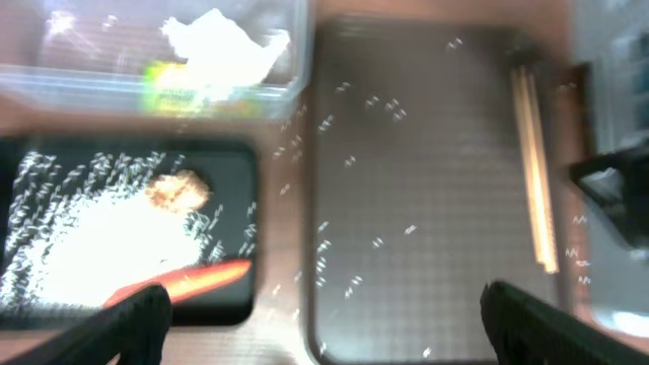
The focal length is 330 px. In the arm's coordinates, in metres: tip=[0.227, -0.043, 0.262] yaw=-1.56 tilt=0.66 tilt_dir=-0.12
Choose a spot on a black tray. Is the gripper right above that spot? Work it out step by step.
Black tray: pixel (221, 160)
Spot straight below the gripper: (299, 261)
Error right in the picture ≈ -0.091 m
Error up in the picture ≈ 0.109 m
Picture right, in the arm's axes = (cos(yaw), sin(yaw)) = (cos(-1.56), sin(-1.56)) = (0.011, -1.000)
Picture up, in the arm's axes = (-sin(yaw), cos(yaw)) = (1.000, 0.011)
Move = error right × picture right + error up × picture up = -0.091 × (0.011, -1.000) + 0.109 × (1.000, 0.011) = (0.108, 0.092) m
Goal = tip + move = (0.227, -0.043) + (0.108, 0.092) = (0.335, 0.049) m
Length of the move = √(0.108² + 0.092²) = 0.142 m
Lined up (within 0.02 m)? 0.142 ≥ 0.02, so no
